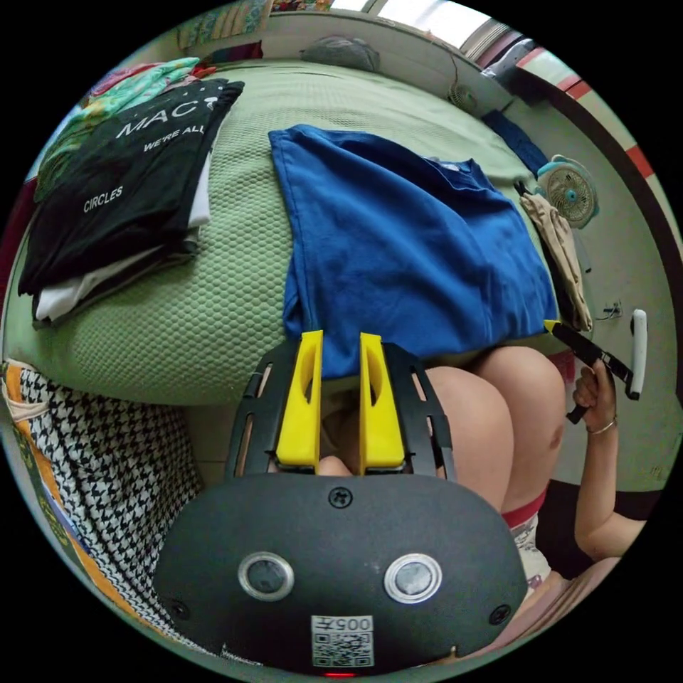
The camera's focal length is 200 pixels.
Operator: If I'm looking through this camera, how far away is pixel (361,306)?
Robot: The z-distance from the camera to pixel (361,306) is 0.191 m.
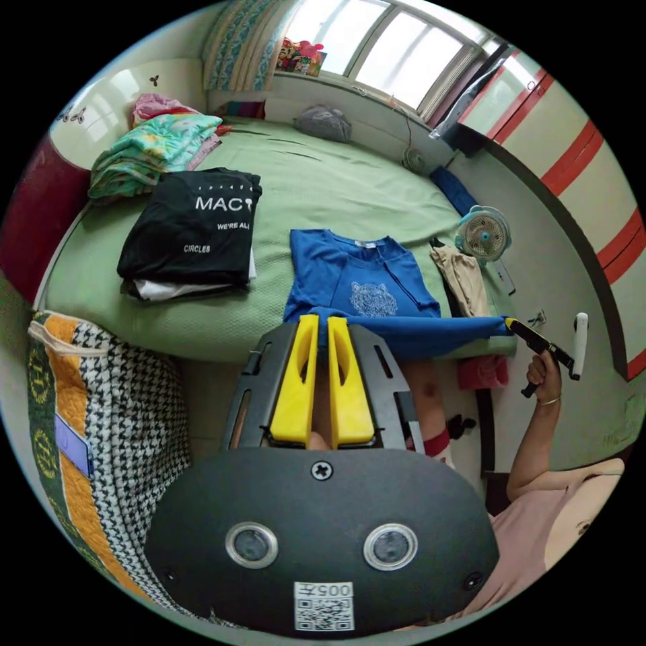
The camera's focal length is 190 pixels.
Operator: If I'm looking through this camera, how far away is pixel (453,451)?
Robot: The z-distance from the camera to pixel (453,451) is 1.038 m.
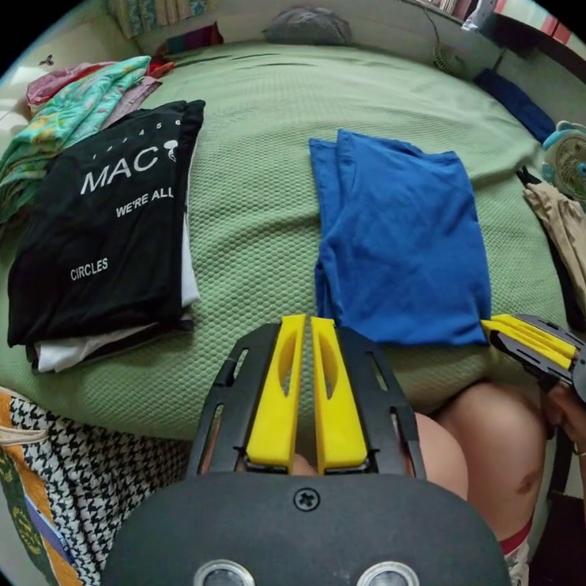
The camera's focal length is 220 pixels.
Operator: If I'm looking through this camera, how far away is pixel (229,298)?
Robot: The z-distance from the camera to pixel (229,298) is 0.255 m.
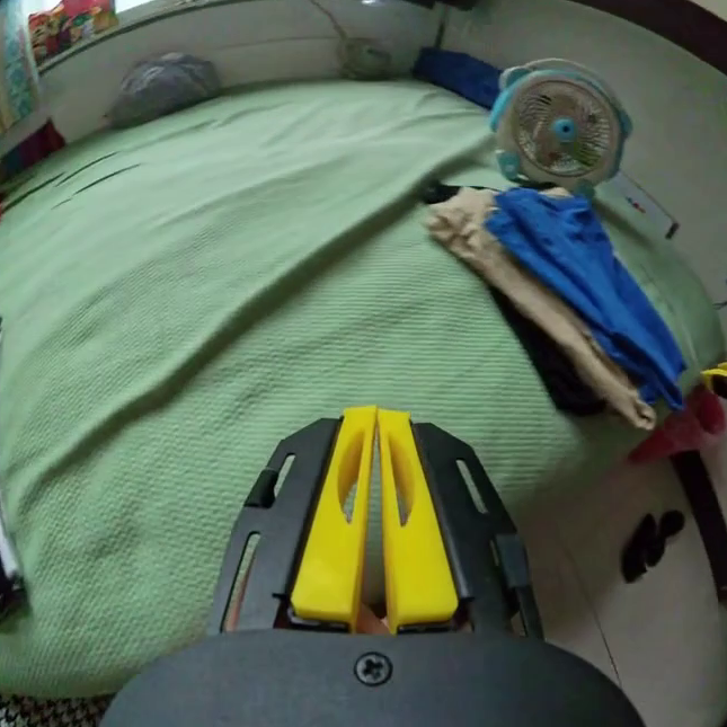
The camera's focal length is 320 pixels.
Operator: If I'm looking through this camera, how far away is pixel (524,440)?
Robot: The z-distance from the camera to pixel (524,440) is 0.319 m.
